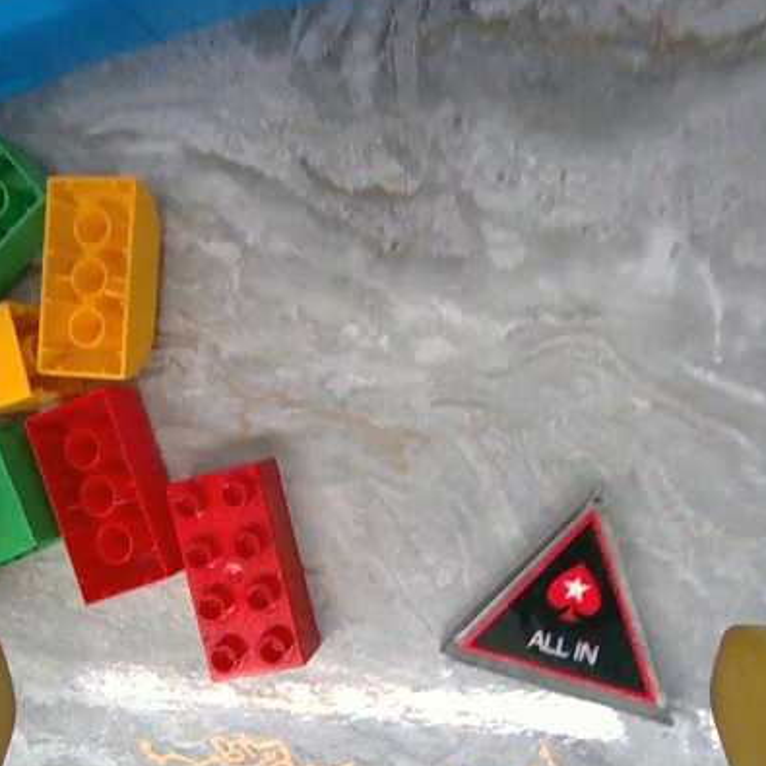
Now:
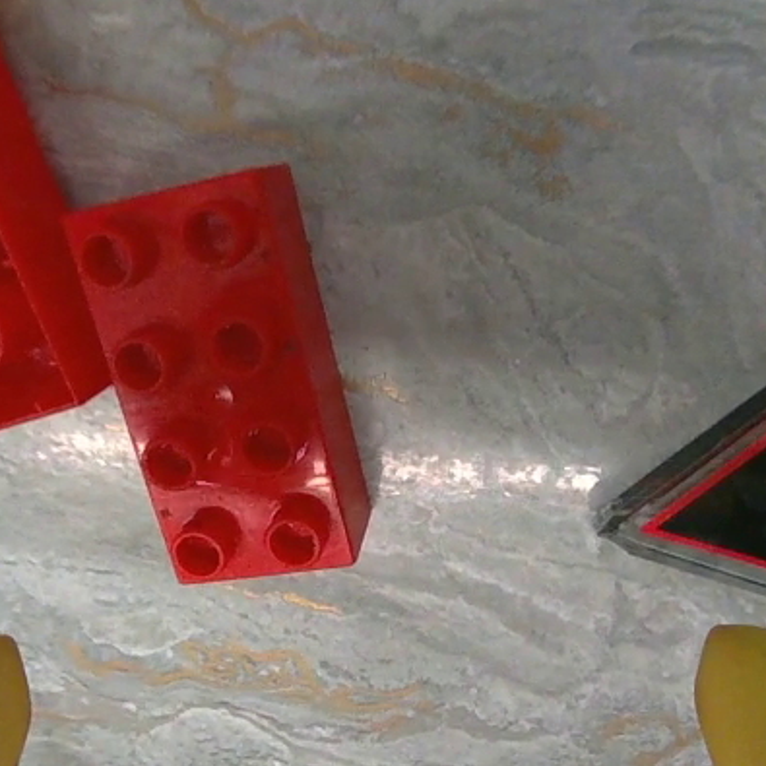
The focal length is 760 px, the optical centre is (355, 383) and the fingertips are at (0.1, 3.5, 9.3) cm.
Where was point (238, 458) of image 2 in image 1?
[244, 605]
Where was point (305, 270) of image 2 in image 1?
[281, 509]
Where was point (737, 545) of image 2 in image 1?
[514, 654]
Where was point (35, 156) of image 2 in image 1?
[155, 456]
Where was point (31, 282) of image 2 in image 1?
[149, 516]
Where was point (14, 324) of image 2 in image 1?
[138, 538]
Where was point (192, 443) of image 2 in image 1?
[222, 597]
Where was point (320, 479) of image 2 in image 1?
[286, 615]
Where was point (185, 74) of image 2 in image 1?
[226, 416]
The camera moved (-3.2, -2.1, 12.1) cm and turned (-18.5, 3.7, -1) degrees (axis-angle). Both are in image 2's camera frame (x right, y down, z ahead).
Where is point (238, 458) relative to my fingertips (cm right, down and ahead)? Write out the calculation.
Match in image 1: (244, 605)
Lens distortion: small
Corrected for the turn = (244, 605) rotated by (18.5, -3.7, 1) degrees = (197, 352)
Shift in y = 352 - 458 = -106 px
Pixels from centre = 352 - 383 = -31 px
Depth = (focal length * move down - pixels from centre * move ahead) / shift = (760 * (-2.1) - (-31) * 12.1) / (-106) = (-1596 - (-375.1)) / (-106) = -1220.9 / (-106) = 11.5 cm
Right of the camera = (x - centre x) * depth / focal length = (238 - 355) * 11.5 / 760 = -1.8 cm
Down from the camera = (y - centre y) * depth / focal length = (458 - 383) * 11.5 / 760 = 1.1 cm
Offset = (right, down, depth) - fingertips = (-1.8, 1.1, 11.5) - (0.1, 3.5, 9.3) = (-1.9, -2.4, 2.2) cm
Between the fingers? no
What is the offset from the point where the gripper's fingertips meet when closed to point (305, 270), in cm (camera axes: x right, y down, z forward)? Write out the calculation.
Match in image 1: (281, 509)
Lens distortion: small
Corrected for the turn = (281, 509) rotated by (18.5, -3.7, 1) degrees = (231, 260)
Shift in x = 231 - 305 = -74 px
Pixels from centre = 231 - 355 = -124 px
Depth = (focal length * move right - pixels from centre * move ahead) / shift = (760 * (-3.2) - (-124) * 12.1) / (-74) = (-2432 - (-1500.4)) / (-74) = -931.6 / (-74) = 12.6 cm
Right of the camera = (x - centre x) * depth / focal length = (305 - 355) * 12.6 / 760 = -0.8 cm
Down from the camera = (y - centre y) * depth / focal length = (270 - 383) * 12.6 / 760 = -1.9 cm
Offset = (right, down, depth) - fingertips = (-0.8, -1.9, 12.6) - (0.1, 3.5, 9.3) = (-0.9, -5.4, 3.3) cm
Between the fingers? no
